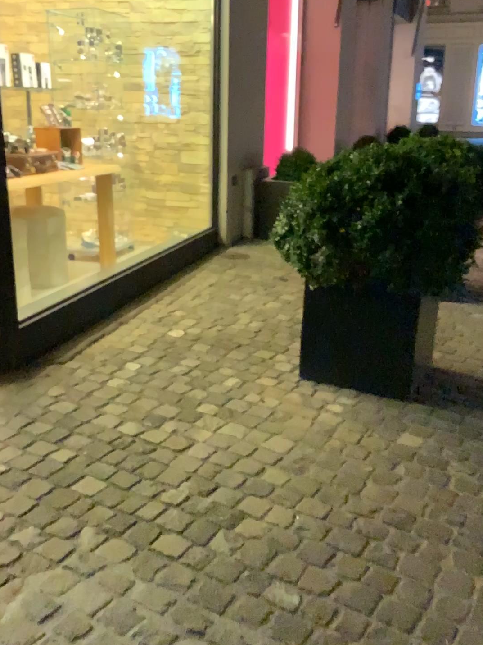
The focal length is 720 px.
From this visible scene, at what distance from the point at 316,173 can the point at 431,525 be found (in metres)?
1.53

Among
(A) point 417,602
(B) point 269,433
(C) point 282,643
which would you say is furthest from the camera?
(B) point 269,433

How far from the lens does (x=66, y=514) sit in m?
2.14

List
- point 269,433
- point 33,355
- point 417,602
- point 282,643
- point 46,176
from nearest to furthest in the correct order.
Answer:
point 282,643 < point 417,602 < point 269,433 < point 33,355 < point 46,176

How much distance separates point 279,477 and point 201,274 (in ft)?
8.88

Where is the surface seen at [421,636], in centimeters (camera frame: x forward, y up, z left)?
(175, -75, -43)

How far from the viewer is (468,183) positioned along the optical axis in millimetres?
2937

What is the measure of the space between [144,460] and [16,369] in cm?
103

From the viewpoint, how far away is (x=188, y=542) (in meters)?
2.04

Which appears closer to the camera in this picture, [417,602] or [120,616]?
[120,616]

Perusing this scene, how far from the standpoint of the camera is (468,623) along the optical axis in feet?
5.89

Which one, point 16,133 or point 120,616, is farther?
point 16,133

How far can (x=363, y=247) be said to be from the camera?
108 inches

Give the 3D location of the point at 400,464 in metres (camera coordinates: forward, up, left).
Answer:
(2.53, -0.49, -0.56)

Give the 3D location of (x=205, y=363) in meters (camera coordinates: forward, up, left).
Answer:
(3.36, -0.19, 0.17)

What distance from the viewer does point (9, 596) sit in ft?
5.85

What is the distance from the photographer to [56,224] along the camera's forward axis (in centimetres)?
463

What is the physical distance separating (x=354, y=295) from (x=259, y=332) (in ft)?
3.06

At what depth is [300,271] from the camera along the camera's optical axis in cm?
304

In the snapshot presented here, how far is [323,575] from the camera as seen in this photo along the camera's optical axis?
1.93m

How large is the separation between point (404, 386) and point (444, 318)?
4.24 feet

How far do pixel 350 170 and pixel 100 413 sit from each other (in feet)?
4.59
